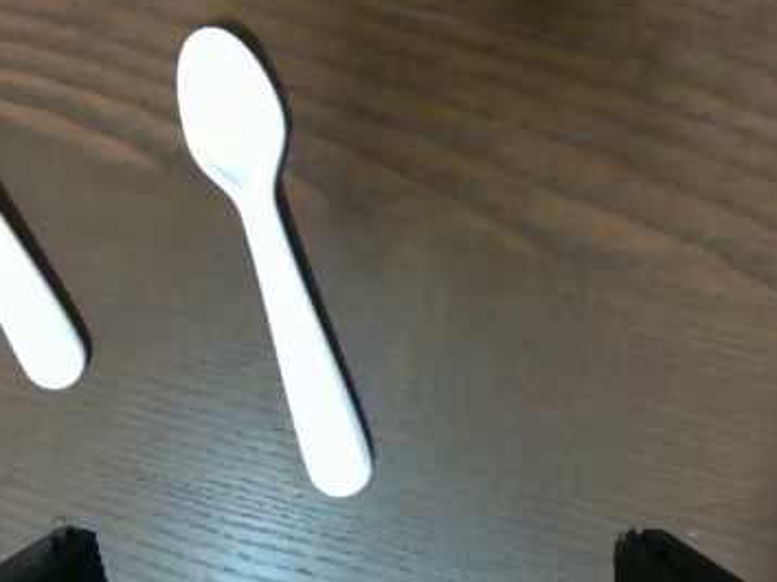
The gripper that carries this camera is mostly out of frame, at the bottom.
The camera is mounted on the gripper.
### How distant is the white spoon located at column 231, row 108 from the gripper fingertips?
The Euclidean distance from the gripper fingertips to the white spoon located at column 231, row 108 is 177 millimeters.

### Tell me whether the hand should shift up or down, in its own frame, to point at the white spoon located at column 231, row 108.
For pointing at the white spoon located at column 231, row 108, the required vertical shift in the tool frame is up.

